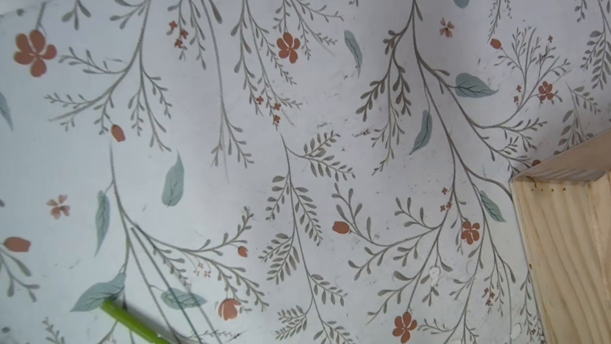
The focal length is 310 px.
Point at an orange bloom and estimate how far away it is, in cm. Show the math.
Position in the image: (31, 53)
Edge pixels: (22, 64), (44, 38)
Span in the image = √((44 − 22)² + (64 − 38)²) = 34 px
True span ≈ 1.6 cm
Depth = focal length × true span / span in the image = 310 × 1.6 / 34 = 14.6 cm
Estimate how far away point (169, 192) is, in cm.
17.2
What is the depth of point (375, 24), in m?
0.19
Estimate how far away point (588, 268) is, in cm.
18.4
